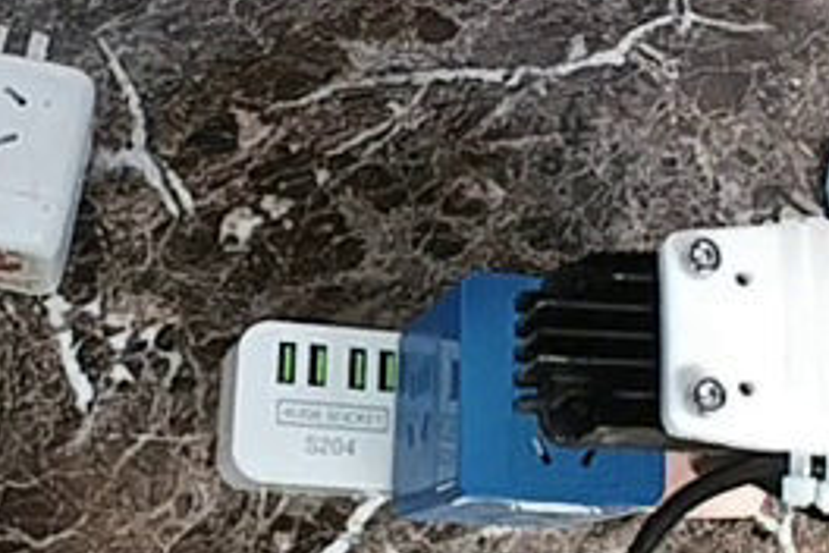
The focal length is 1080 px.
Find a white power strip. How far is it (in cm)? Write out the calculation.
Location: (309, 388)
Endpoints: (305, 492), (311, 325)
Apparent size = √((311 - 305)² + (492 - 325)²) = 167 px
Actual size ≈ 5.0 cm
Distance from the camera = focal length · actual size / apparent size = 1080 · 5.0 / 167 = 32.3 cm
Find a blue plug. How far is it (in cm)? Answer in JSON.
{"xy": [478, 466], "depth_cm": 26.0}
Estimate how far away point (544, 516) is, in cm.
28.8
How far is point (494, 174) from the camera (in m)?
0.39
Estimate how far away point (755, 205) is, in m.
0.40
